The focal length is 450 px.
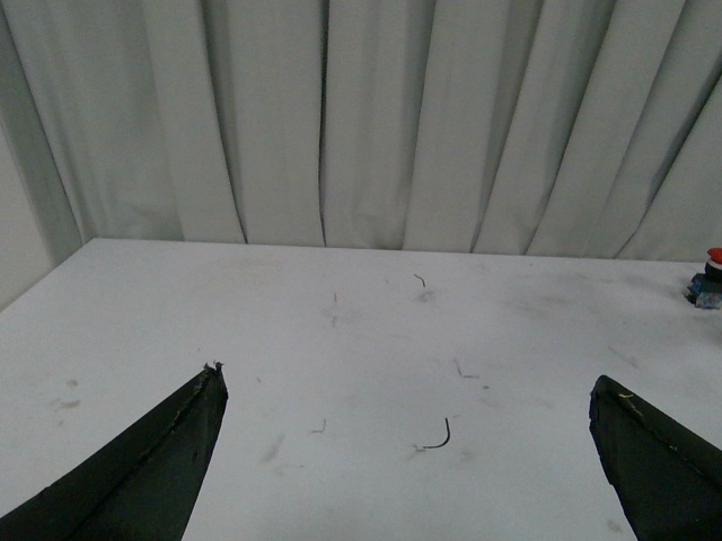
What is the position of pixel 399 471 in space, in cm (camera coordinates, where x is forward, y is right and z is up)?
(37.3, 3.2, -16.3)

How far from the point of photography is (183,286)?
1.965ft

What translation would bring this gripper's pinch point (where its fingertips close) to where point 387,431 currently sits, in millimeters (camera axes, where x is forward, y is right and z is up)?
(307, 14, -119)

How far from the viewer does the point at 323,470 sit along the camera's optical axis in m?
0.370

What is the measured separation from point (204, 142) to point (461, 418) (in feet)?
1.533

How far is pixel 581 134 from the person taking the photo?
0.572 meters

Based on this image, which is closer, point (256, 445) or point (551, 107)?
point (256, 445)

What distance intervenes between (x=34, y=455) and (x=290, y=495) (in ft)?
0.723

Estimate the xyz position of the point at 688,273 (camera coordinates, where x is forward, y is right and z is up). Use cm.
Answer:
(68.2, 50.1, 0.5)

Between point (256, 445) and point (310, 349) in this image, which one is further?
point (310, 349)

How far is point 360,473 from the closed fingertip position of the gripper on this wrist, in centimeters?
30.3

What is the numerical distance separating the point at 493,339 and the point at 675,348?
0.708 ft

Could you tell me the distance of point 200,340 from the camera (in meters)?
0.510

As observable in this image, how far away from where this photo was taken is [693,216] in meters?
0.649

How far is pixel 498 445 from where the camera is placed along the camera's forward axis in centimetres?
39.8

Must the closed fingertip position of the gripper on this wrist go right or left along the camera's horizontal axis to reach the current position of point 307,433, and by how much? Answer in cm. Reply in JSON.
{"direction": "left", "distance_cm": 5.8}

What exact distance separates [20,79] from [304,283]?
431mm

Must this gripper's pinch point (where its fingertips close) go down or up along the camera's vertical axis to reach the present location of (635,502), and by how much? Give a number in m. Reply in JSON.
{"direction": "down", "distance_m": 0.022}

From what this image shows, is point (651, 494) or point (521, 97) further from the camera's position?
point (521, 97)

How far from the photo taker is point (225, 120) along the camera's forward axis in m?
0.589

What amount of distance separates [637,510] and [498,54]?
545mm

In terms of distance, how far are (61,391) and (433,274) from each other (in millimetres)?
467

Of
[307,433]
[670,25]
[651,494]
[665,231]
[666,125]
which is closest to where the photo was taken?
[651,494]

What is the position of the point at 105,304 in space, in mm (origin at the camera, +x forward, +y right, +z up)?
(561, -322, -36)

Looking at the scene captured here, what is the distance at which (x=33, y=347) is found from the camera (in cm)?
49.0

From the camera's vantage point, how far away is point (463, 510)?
0.346m

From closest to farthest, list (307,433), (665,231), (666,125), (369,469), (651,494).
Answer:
(651,494) → (369,469) → (307,433) → (666,125) → (665,231)
